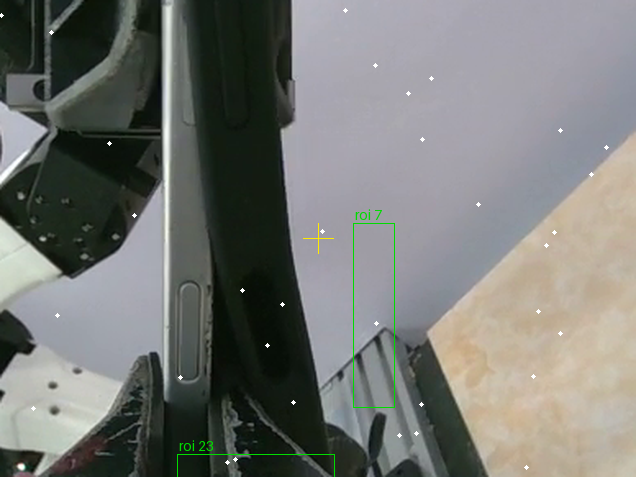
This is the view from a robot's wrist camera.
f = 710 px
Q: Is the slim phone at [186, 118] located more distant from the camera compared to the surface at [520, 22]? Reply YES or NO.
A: NO
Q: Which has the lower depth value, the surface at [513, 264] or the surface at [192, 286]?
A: The surface at [192, 286]
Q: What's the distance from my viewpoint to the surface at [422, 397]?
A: About 0.681 m
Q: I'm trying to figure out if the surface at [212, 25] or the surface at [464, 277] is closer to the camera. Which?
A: The surface at [212, 25]
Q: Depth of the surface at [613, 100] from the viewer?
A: About 0.723 m
